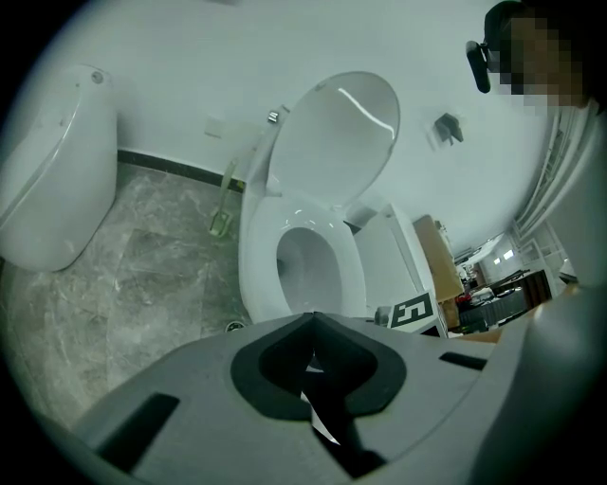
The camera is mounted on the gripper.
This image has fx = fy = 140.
Input: Taking depth into account, what's the distance between the spot at pixel column 271, row 145 and the spot at pixel column 248, row 267, in metres? A rough figure will do.
Output: 0.30m.
Input: How far into the scene is the spot at pixel column 370, row 253, counting from the camera, in metres? A rough figure will do.
Output: 0.93m.
Input: how far apart the spot at pixel column 248, row 241 and the spot at pixel column 200, row 161
In metres, please. A rough figure will do.
Output: 0.70m.
Input: Please report the distance between the lens and the spot at pixel column 248, row 241. In metres, please. A rough figure will do.
Output: 0.29m.
